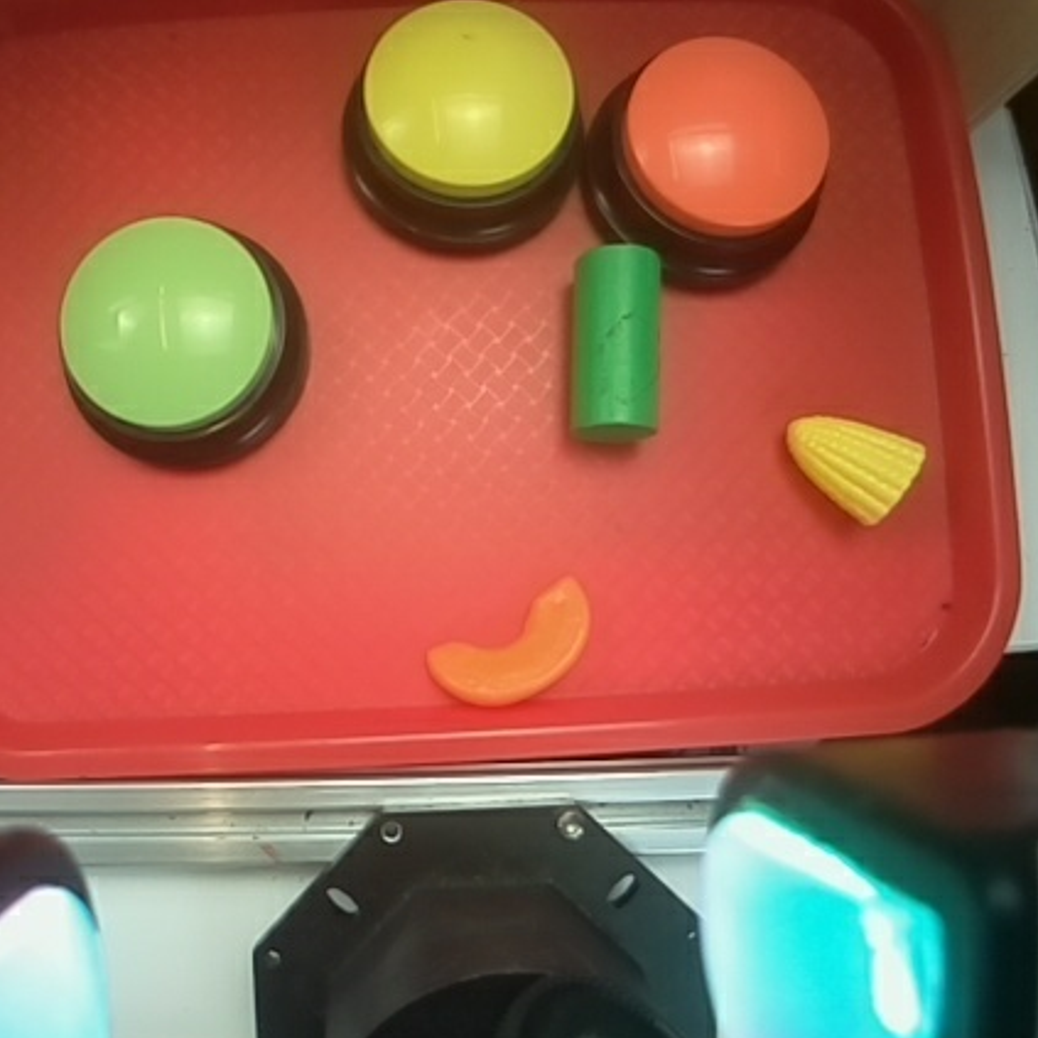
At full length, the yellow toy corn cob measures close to 5 cm.
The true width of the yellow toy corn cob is 3 cm.
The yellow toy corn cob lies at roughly 27 cm from the camera.
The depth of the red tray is 29 cm.
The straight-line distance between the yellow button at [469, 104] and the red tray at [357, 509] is 14 cm.
